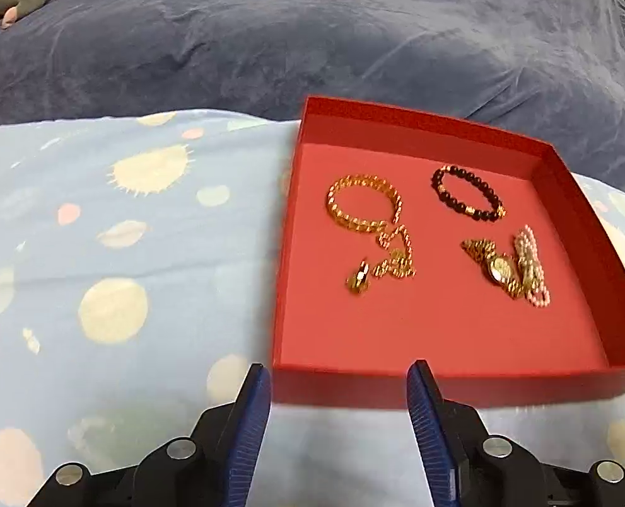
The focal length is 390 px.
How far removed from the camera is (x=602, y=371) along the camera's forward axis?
0.522 feet

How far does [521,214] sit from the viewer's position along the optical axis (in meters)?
0.313

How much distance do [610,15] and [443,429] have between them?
1.593 meters

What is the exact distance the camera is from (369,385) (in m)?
0.163

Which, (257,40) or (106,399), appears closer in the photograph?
(106,399)

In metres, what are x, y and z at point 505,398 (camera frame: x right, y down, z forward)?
(0.103, 0.078, 0.182)

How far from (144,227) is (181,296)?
0.066 metres

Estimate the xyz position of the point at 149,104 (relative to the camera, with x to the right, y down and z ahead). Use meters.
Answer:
(-0.345, -0.316, 0.731)

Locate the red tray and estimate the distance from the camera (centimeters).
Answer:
(465,382), 16.0 centimeters

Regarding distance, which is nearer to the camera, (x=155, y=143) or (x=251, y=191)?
(x=251, y=191)

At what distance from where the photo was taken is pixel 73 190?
27.2 cm

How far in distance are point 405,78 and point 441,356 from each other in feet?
2.127

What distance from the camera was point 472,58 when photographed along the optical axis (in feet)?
2.269

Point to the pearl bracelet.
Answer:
(532, 267)

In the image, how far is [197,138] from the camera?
326 millimetres

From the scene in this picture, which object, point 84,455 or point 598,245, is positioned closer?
point 84,455

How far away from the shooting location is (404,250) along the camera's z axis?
26.9 centimetres

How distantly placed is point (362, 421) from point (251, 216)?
0.519 ft

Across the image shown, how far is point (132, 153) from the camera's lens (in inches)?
11.98
